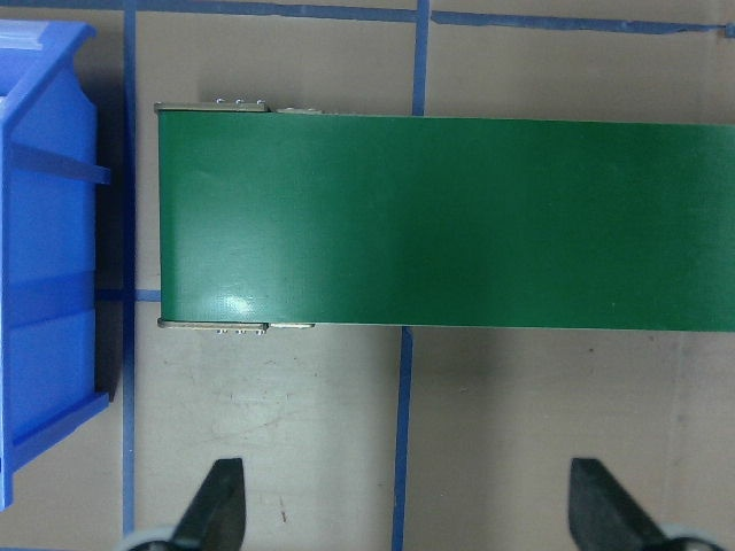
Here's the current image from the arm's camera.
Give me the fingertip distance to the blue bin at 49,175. The distance from the fingertips to the blue bin at 49,175 is 0.340 m.
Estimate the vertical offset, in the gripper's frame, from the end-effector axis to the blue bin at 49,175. The gripper's vertical error to the blue bin at 49,175, expressed in its own frame, is 0.104 m up.
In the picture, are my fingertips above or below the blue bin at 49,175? In the picture, the fingertips are below the blue bin at 49,175.
